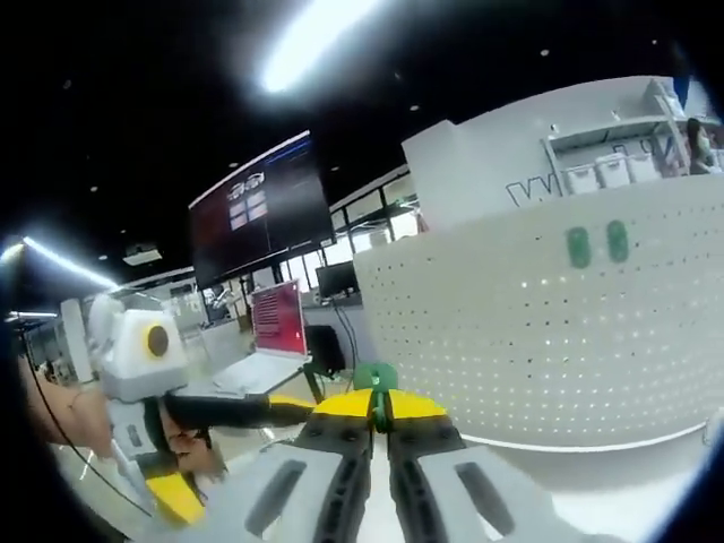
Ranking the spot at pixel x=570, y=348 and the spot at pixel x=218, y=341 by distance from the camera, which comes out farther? the spot at pixel x=218, y=341
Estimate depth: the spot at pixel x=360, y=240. 4.88 m
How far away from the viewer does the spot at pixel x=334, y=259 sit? 5.58 m
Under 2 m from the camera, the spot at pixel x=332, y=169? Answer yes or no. no
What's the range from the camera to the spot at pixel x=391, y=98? 2.00 m
